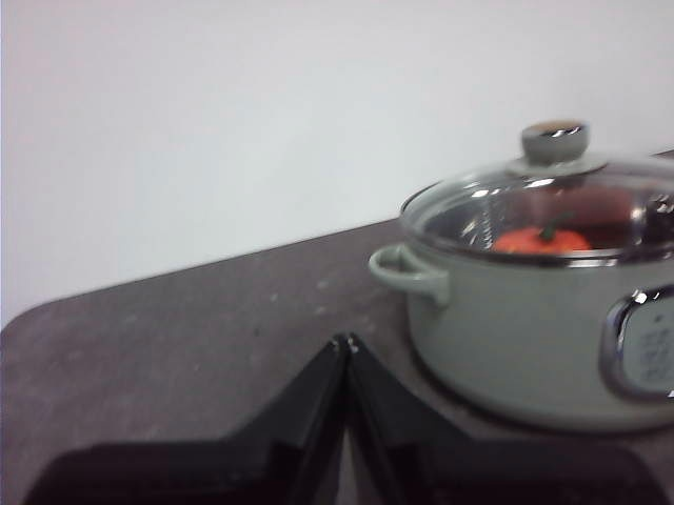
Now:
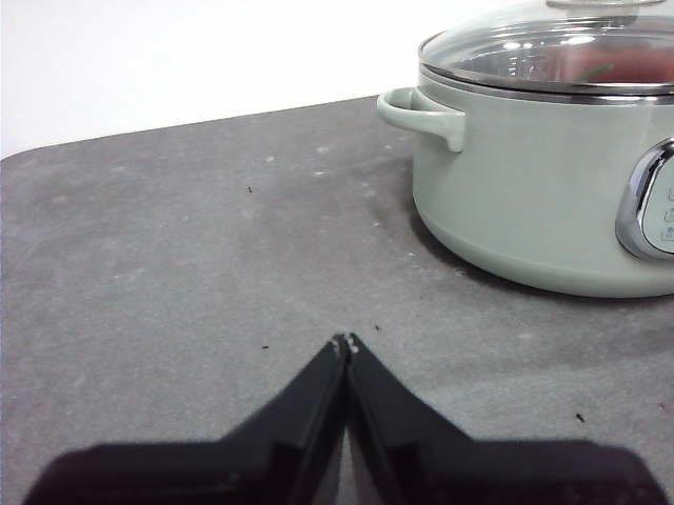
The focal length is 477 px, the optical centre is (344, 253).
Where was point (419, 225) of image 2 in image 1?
[420, 363]
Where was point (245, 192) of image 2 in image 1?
[252, 334]
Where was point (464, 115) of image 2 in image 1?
[447, 275]
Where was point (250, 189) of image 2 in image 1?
[256, 331]
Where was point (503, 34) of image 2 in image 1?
[475, 185]
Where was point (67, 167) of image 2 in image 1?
[82, 319]
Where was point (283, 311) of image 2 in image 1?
hidden
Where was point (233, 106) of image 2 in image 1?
[237, 246]
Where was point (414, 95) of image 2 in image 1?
[401, 253]
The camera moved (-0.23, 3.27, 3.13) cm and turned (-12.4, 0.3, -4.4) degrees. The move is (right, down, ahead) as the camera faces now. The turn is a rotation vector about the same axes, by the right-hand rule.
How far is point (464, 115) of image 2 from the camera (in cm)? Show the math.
In image 1: (447, 275)
Lens distortion: small
With the camera's turn undone = (447, 275) rotated by (12.4, -0.3, 4.4) degrees = (448, 179)
Disparity in y = 179 − 115 = 64 px
Pixels from centre = 179 − 253 = -74 px
Depth = (focal length × move down − pixels from centre × move ahead) ÷ disparity = (477 × 3.27 − (-74) × 3.13) ÷ 64 = (1559.79 − (-231.62)) ÷ 64 = 1791.41 ÷ 64 = 28.0 cm
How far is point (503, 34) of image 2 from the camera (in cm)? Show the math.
In image 1: (475, 185)
Lens distortion: small
With the camera's turn undone = (475, 185) rotated by (12.4, -0.3, 4.4) degrees = (489, 86)
Disparity in y = 86 − 34 = 52 px
Pixels from centre = 86 − 253 = -167 px
Depth = (focal length × move down − pixels from centre × move ahead) ÷ disparity = (477 × 3.27 − (-167) × 3.13) ÷ 52 = (1559.79 − (-522.71)) ÷ 52 = 2082.5 ÷ 52 = 40.0 cm
